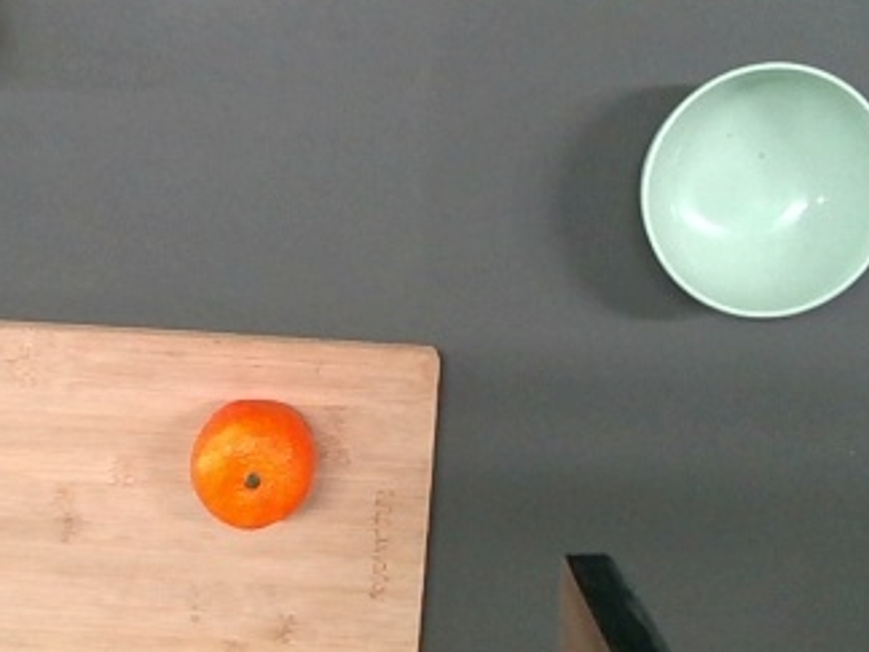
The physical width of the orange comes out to 6.7 cm.
